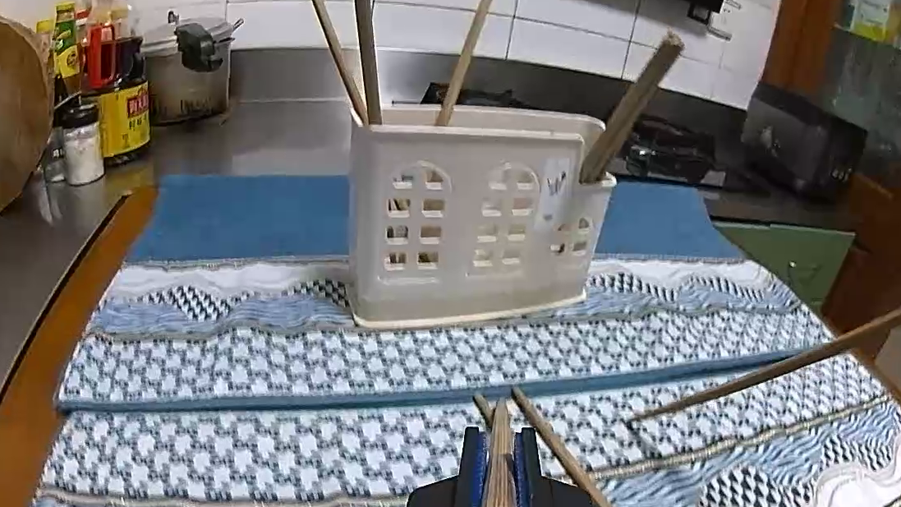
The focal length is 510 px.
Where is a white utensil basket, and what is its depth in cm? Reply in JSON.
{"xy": [475, 219], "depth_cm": 33.0}
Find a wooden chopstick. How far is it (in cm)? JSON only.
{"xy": [361, 108], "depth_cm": 28.5}
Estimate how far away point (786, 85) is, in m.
1.281
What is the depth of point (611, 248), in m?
0.521
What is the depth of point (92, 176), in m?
0.524
